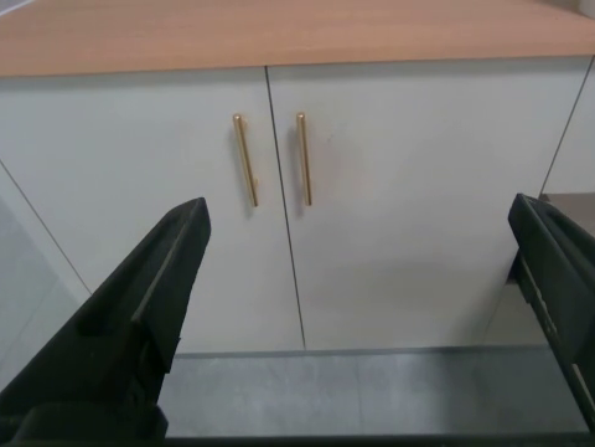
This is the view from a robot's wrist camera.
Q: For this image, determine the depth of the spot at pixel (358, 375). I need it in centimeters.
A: 94.6
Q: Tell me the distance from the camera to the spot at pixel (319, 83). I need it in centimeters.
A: 48.5
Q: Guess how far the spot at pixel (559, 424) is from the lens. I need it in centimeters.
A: 82.7
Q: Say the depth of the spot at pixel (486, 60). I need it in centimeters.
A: 45.2
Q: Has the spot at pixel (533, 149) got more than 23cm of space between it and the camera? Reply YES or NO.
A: YES
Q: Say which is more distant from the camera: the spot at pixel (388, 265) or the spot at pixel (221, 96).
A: spot at pixel (388, 265)
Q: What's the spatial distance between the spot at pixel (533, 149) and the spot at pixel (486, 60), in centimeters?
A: 16.3
